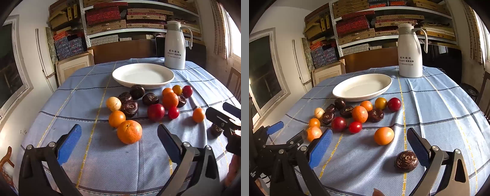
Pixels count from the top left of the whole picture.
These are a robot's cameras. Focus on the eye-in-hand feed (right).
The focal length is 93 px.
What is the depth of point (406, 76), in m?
0.46
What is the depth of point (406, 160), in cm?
11.7
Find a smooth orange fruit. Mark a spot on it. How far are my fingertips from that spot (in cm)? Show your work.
Where the fingertips would meet: at (370, 128), depth ≈ 12.9 cm
Smooth orange fruit: at (384, 136), depth ≈ 16.4 cm
Ahead = object depth - fingertip depth = 16.4 - 12.9 = 3.5 cm
Right of the fingertips ≈ 2.5 cm
Down from the fingertips ≈ 2.6 cm
Straight-line distance = √(ahead² + right² + down²) = √(3.5² + 2.5² + 2.6²) = 5.0 cm
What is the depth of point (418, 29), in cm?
30.4
